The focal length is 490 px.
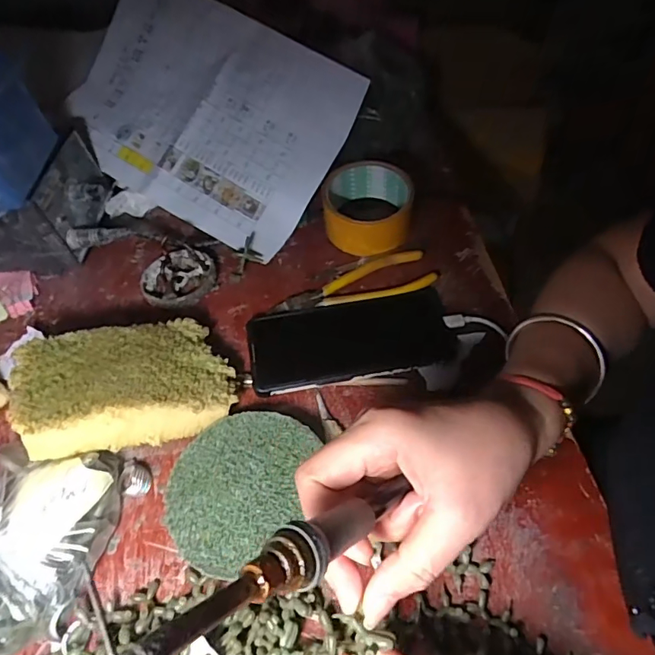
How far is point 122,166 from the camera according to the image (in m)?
0.528

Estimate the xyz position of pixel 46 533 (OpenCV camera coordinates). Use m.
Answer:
(-0.169, 0.124, 0.297)

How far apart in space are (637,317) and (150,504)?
364 millimetres

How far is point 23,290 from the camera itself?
0.469m

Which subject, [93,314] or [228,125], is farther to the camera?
[228,125]

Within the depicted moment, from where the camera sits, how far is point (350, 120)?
0.486m

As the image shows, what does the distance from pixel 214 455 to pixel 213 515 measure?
0.041m

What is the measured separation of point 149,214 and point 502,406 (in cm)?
44.1

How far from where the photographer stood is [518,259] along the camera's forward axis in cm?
78.0

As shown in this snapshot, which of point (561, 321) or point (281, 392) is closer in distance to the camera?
point (561, 321)

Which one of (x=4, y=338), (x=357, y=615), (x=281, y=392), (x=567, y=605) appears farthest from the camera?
(x=4, y=338)

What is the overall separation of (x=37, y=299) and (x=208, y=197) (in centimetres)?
19.2

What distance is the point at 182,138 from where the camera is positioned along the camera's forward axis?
52.2 centimetres

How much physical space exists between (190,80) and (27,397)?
0.381 metres

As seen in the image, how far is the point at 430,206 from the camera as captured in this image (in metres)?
0.499

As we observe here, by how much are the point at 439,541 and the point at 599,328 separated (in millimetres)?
214

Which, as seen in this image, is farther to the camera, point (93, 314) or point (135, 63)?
point (135, 63)

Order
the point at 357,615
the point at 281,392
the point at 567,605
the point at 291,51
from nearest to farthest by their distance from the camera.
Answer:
the point at 357,615
the point at 567,605
the point at 281,392
the point at 291,51

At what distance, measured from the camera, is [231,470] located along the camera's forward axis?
33.1cm

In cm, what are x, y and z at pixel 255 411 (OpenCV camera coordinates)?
(-5.2, 6.2, 35.5)

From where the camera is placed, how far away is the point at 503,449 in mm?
225

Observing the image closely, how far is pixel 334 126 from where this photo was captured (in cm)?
49.8

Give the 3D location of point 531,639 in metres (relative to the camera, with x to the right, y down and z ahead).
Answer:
(0.119, 0.182, 0.277)
